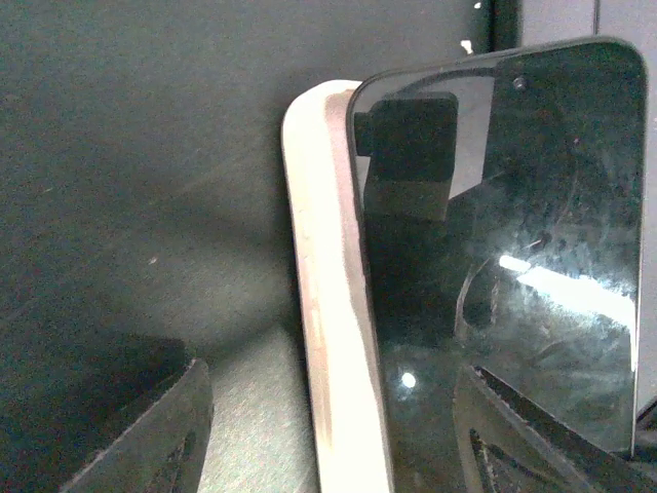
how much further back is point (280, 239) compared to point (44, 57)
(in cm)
That's about 3.3 cm.
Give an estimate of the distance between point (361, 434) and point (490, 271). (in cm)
About 5.6 cm, straight-line.
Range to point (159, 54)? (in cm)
It's 8.7 cm away.
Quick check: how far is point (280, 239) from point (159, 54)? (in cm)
The distance is about 5.1 cm.
